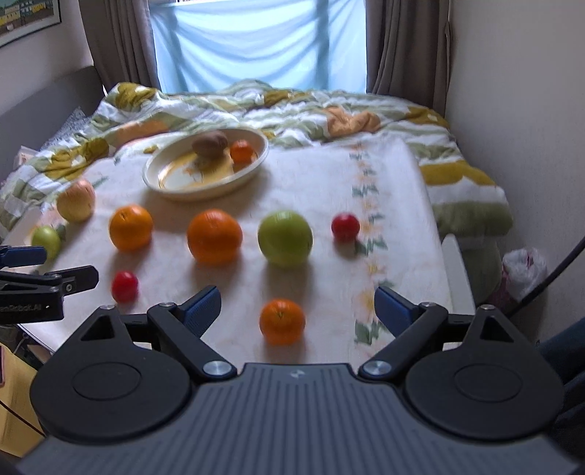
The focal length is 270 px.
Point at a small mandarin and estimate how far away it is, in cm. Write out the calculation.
Position in the image: (283, 321)
Edges: (259, 322), (305, 322)
Size in the image = 305 - 259 = 46 px
Actual size: about 3.5 cm
Depth = focal length * actual size / size in the image = 270 * 3.5 / 46 = 20.5 cm
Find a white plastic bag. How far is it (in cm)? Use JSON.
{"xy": [525, 272], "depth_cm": 50.7}
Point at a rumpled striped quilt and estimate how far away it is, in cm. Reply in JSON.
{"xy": [292, 105], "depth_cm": 105.6}
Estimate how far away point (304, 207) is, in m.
0.327
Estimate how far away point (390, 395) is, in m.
0.047
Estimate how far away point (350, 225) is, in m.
0.272
